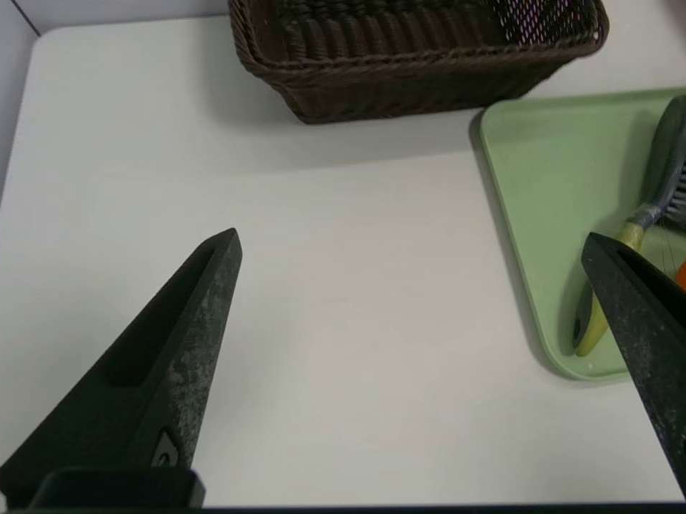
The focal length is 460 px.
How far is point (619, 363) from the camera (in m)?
0.350
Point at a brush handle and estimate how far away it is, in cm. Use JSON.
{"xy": [589, 322], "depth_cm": 33.5}
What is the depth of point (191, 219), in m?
0.394
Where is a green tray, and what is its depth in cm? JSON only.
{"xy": [564, 143], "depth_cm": 43.8}
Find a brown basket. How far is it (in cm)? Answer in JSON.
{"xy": [361, 59], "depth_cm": 34.3}
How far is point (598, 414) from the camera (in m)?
0.336
